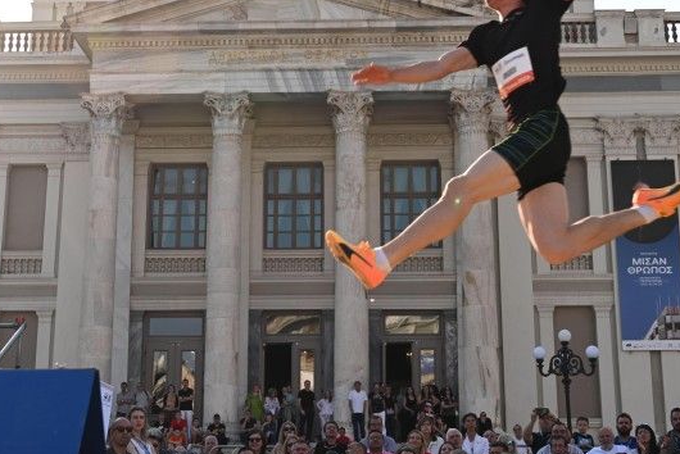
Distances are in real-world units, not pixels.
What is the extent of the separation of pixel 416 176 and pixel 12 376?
1078 inches

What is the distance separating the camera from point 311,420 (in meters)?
28.0

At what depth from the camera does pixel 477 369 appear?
2762 centimetres

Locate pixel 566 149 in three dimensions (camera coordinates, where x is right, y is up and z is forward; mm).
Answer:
(1163, 399, 5634)

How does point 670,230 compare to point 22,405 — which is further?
point 670,230

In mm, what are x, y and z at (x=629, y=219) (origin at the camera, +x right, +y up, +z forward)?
(1453, 37, 5538)

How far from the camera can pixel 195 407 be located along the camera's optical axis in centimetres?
3032

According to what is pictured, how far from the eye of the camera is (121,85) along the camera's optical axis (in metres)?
29.9

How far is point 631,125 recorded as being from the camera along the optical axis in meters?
32.2

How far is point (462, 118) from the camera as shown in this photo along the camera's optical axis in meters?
29.7

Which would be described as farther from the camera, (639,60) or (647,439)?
(639,60)

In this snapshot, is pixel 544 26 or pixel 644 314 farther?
pixel 644 314

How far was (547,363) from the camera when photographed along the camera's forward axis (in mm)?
31378

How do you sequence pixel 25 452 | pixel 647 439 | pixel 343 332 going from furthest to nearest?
pixel 343 332
pixel 647 439
pixel 25 452

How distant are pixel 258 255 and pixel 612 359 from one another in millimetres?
10398

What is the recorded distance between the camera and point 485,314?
27880 millimetres

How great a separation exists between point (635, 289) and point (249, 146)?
1165 centimetres

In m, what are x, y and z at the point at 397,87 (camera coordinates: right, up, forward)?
(1.55, 3.78, 29.60)

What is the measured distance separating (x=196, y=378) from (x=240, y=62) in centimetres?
895

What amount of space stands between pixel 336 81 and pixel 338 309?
6128 millimetres

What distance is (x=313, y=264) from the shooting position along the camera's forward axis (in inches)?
1241

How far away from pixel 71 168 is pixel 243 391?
28.3 feet

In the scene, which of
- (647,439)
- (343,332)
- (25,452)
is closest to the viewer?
(25,452)
